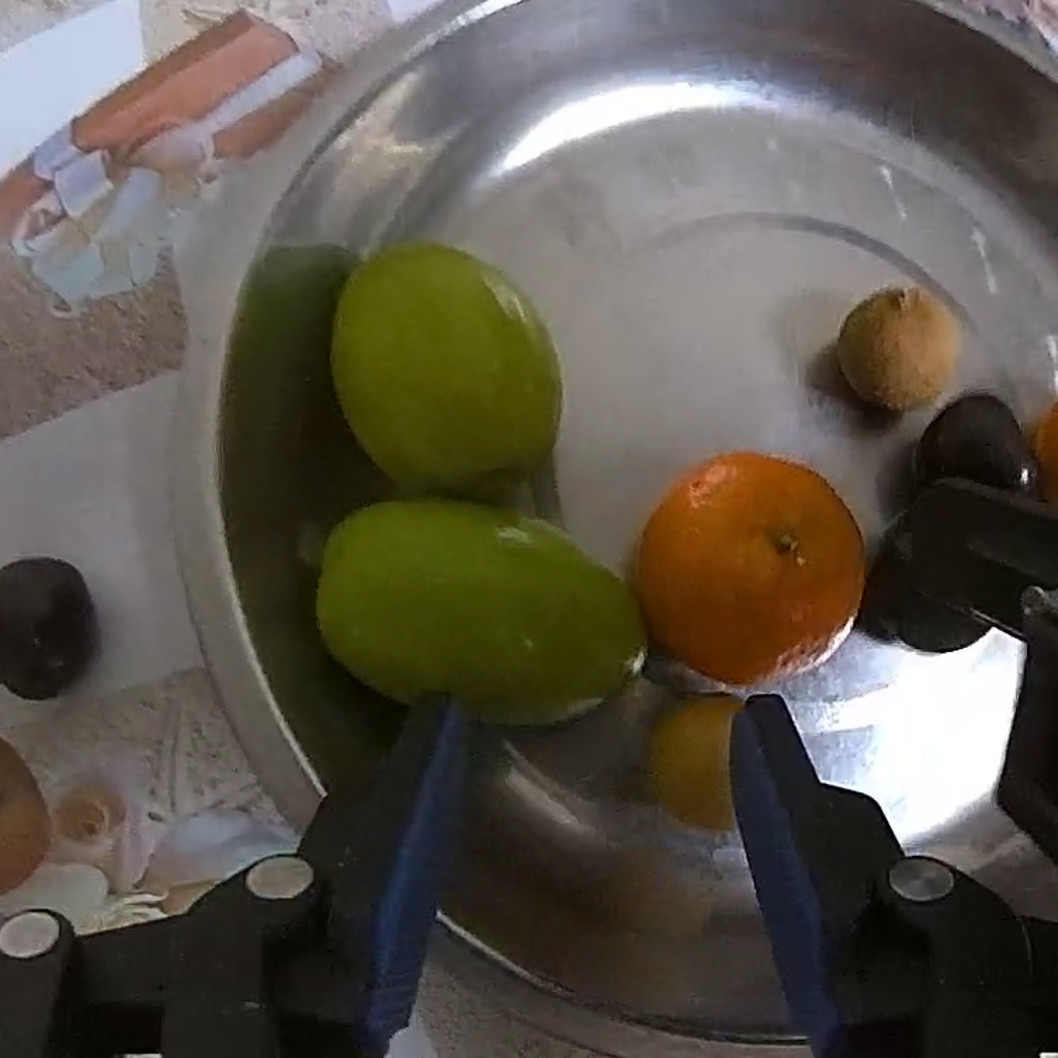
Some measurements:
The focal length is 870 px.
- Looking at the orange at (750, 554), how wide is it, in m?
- Looks like 0.039 m.
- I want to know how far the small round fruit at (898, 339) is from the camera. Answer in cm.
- Depth: 16.2 cm.
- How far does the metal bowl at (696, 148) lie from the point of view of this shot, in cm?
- The camera is 19.2 cm from the metal bowl at (696, 148).
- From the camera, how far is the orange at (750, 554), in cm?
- 13.7 cm, roughly.
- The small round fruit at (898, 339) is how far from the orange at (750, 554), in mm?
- Straight line: 59 mm.
